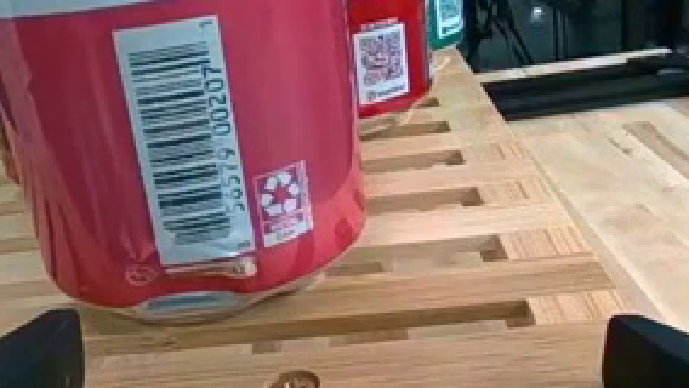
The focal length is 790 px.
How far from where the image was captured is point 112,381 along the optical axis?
0.124m

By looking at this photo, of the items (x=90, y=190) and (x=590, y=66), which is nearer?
(x=90, y=190)

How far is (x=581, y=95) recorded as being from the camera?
0.782m

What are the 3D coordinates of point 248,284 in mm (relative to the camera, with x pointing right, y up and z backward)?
(-17, -16, -134)

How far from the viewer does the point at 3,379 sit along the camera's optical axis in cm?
7.9

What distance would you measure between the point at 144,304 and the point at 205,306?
1.0cm

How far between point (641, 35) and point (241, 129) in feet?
9.517

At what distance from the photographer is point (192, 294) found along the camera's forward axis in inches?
5.25

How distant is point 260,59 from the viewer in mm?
126

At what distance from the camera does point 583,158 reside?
650 mm

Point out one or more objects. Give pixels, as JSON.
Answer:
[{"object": "red-and-white can", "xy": [190, 42]}]

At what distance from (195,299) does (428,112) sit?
0.450ft

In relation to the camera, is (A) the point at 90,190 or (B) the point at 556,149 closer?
(A) the point at 90,190

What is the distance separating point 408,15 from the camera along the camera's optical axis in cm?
24.3

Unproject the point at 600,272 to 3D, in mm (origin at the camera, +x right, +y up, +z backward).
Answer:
(45, -14, -144)

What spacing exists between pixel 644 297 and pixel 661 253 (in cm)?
5.6

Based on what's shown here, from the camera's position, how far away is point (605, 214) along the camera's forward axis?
550 mm

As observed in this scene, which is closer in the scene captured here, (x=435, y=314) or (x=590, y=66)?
(x=435, y=314)
